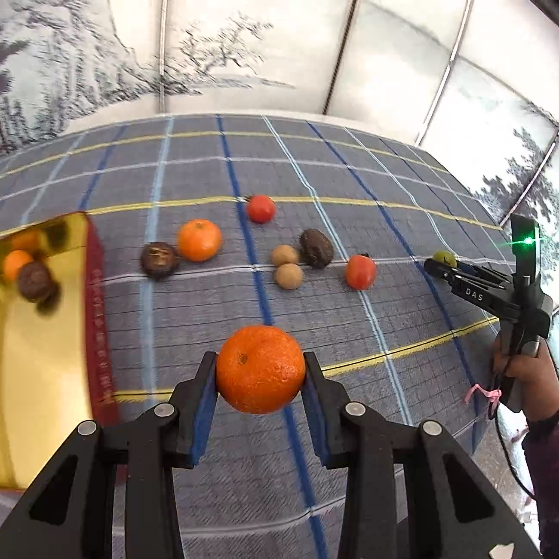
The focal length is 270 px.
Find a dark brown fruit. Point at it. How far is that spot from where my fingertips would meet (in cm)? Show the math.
Where the fingertips would meet: at (259, 361), depth ≈ 13.1 cm
Dark brown fruit: at (315, 247), depth ≈ 24.2 cm
Ahead = object depth − fingertip depth = 24.2 − 13.1 = 11.1 cm
Right of the fingertips ≈ 5.2 cm
Down from the fingertips ≈ -7.7 cm
Total distance = √(ahead² + right² + down²) = √(11.1² + 5.2² + (-7.7)²) = 14.5 cm
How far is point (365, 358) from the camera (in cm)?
21.5
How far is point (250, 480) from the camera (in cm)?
15.0
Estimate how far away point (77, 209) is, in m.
0.273
